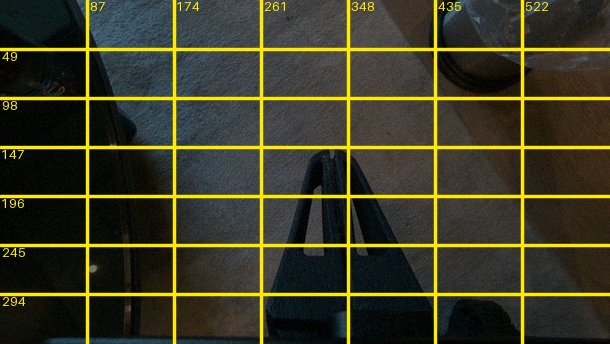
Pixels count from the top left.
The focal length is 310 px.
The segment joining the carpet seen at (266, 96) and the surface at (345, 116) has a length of 0.170 m.
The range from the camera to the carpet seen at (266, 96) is 0.651 m.
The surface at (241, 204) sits 0.646 m from the camera.
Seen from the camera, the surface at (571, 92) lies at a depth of 0.663 m.
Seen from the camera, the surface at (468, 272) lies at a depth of 0.649 m.
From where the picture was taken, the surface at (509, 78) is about 0.640 m away.
